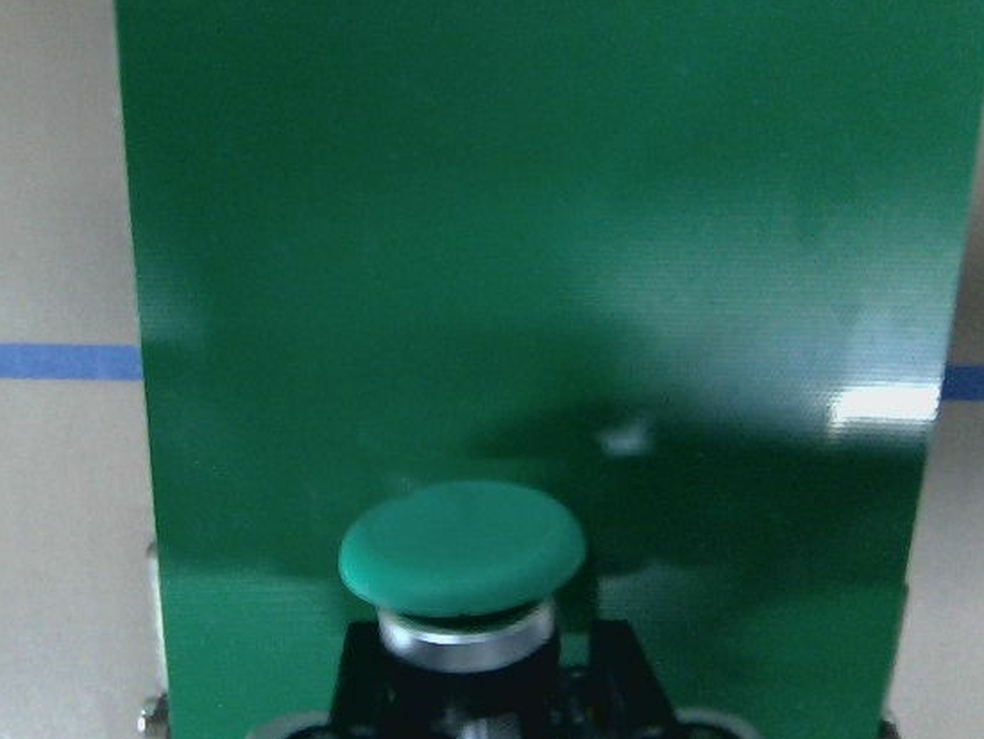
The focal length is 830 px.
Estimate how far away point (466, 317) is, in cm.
15.1
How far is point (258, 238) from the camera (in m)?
0.147
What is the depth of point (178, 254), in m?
0.147
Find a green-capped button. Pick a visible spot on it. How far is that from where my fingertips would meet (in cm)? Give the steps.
Where the fingertips would meet: at (496, 663), depth: about 16.0 cm
Green-capped button: at (453, 550), depth: about 14.4 cm
Forward = object depth - fingertip depth = 14.4 - 16.0 = -1.6 cm
Right of the fingertips: about -0.9 cm
Down from the fingertips: about -2.6 cm
Distance = sqrt(forward^2 + right^2 + down^2) = sqrt((-1.6)^2 + (-0.9)^2 + (-2.6)^2) = 3.2 cm
